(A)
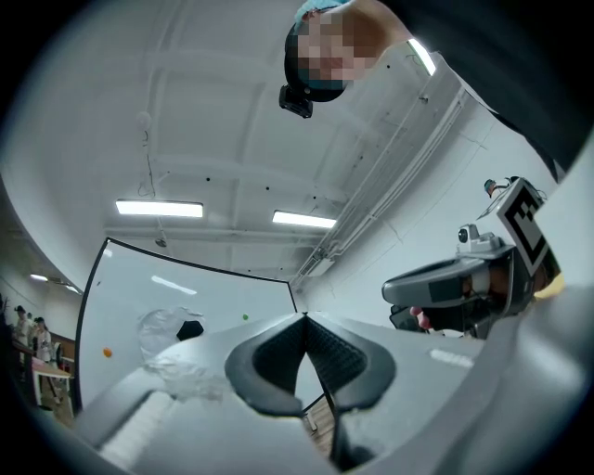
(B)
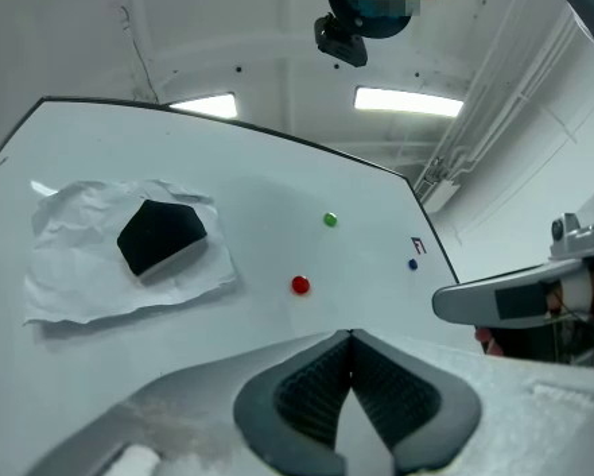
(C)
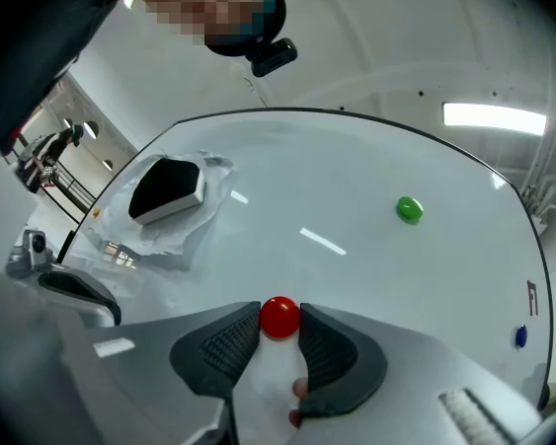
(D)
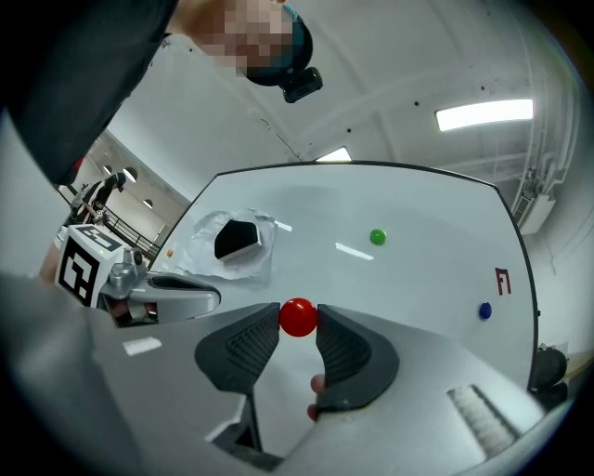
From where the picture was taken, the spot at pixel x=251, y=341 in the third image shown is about 8 cm away.
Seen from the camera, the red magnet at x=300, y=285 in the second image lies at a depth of 33 cm.
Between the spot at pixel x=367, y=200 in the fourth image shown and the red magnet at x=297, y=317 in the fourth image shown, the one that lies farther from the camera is the spot at pixel x=367, y=200 in the fourth image shown.
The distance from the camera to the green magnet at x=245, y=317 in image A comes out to 68 cm.
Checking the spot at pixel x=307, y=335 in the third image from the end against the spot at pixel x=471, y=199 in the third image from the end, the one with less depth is the spot at pixel x=307, y=335 in the third image from the end.
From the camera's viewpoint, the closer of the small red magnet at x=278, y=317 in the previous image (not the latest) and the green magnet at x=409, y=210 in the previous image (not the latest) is the small red magnet.
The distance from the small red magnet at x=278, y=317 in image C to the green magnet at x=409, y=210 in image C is 17 cm.
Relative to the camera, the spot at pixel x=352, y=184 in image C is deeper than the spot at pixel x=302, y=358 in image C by 8 cm.
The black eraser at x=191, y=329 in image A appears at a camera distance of 42 cm.
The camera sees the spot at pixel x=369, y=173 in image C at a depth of 17 cm.
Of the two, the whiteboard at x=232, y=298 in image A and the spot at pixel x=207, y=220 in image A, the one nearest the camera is the whiteboard at x=232, y=298 in image A.
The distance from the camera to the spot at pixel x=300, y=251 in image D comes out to 28 cm.
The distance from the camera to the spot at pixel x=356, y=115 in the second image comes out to 240 cm.
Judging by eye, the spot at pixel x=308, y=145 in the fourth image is 229 cm from the camera.
